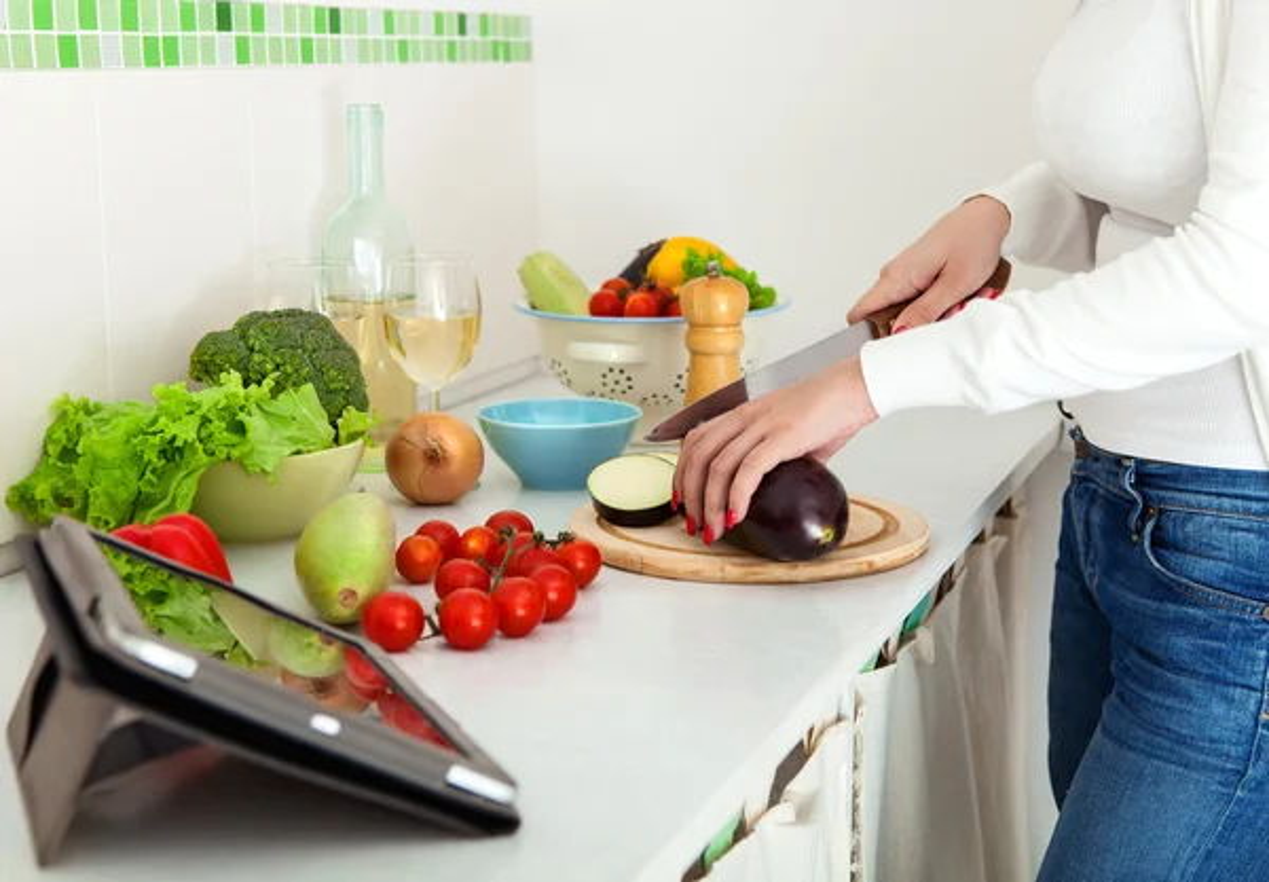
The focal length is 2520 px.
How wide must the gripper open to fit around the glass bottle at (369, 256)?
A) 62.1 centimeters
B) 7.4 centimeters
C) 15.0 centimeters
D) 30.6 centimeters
B

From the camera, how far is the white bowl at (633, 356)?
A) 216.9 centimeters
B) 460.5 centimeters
A

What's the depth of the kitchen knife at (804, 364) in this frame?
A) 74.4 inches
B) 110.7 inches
A

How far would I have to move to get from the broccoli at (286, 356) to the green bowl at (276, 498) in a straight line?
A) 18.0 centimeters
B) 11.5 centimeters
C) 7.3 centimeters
B

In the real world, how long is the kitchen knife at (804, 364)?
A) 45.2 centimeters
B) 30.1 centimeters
B

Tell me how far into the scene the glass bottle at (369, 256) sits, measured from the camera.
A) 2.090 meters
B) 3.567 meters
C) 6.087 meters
A

